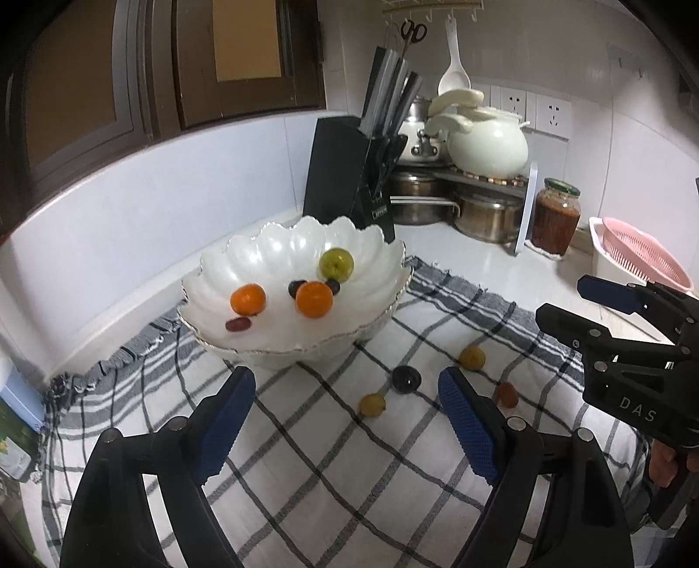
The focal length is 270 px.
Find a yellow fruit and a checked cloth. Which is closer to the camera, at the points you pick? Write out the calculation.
Yellow fruit: at (371, 405), depth ≈ 22.0 cm
Checked cloth: at (393, 489), depth ≈ 17.1 cm
Comparison: 17.1 < 22.0
Closer to the camera: checked cloth
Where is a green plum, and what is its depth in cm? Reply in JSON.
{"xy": [336, 264], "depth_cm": 35.7}
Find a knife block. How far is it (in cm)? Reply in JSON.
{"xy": [341, 174], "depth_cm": 38.1}
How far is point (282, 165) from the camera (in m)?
0.456
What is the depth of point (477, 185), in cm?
41.8
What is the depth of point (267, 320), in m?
0.328
